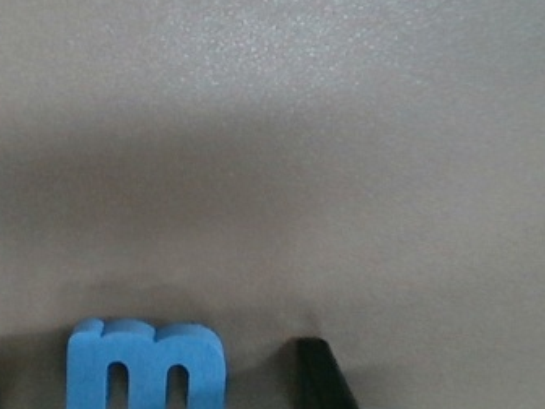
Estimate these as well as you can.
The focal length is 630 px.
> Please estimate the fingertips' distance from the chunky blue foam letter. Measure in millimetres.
Looks like 26 mm.
